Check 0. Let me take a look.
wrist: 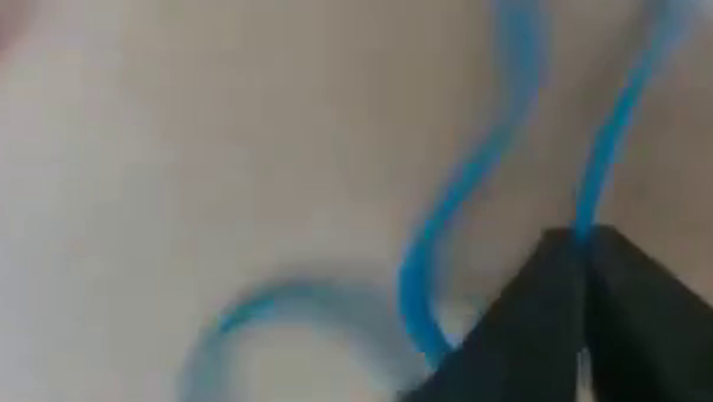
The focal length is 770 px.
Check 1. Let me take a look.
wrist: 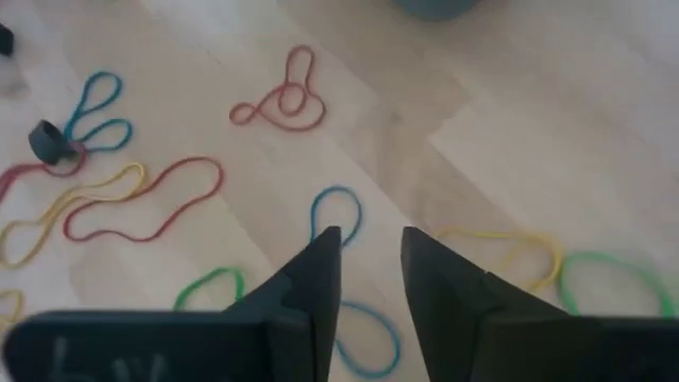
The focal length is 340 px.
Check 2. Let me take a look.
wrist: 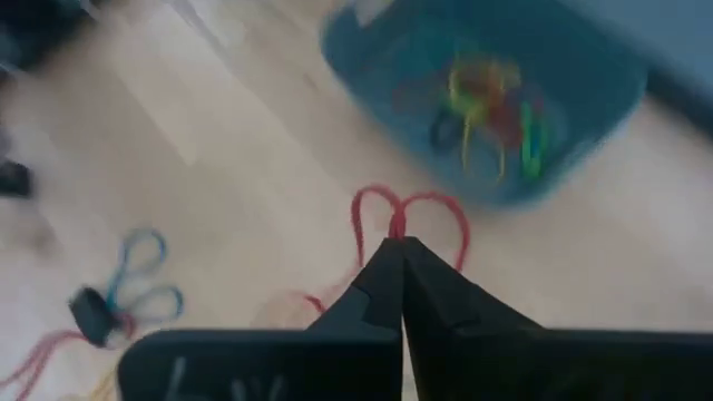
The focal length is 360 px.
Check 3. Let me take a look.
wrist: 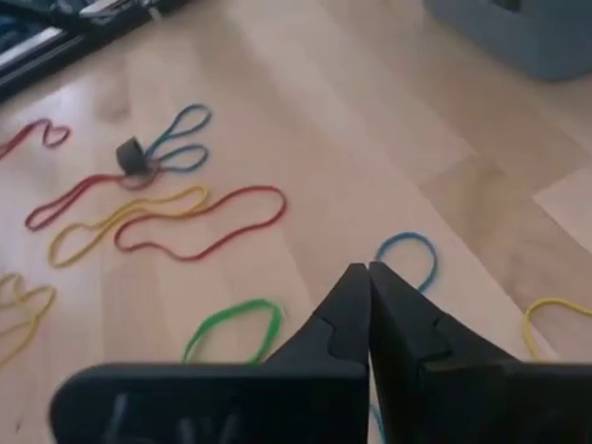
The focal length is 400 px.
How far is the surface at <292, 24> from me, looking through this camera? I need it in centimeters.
About 42.9 centimeters
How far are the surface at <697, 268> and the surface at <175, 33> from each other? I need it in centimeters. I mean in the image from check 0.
About 8.6 centimeters
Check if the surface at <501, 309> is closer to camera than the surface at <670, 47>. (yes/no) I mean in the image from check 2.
Yes
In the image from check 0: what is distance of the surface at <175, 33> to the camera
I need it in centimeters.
About 11.4 centimeters
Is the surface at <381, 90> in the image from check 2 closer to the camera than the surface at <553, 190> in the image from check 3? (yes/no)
No
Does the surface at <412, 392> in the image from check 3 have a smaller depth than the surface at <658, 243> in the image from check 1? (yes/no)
Yes
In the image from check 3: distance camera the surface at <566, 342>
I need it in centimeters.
About 17.1 centimeters
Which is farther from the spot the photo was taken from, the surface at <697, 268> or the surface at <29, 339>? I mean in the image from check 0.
The surface at <29, 339>
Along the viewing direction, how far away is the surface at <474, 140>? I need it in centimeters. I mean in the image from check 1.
About 23.1 centimeters
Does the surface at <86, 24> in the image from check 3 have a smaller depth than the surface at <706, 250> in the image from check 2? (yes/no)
No
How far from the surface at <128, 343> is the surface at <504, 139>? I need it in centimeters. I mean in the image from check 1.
About 23.9 centimeters
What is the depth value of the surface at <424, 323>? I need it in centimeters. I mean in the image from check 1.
About 8.5 centimeters
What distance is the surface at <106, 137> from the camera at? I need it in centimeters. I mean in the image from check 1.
About 30.5 centimeters
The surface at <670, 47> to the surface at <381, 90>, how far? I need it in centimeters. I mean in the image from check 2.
About 25.4 centimeters
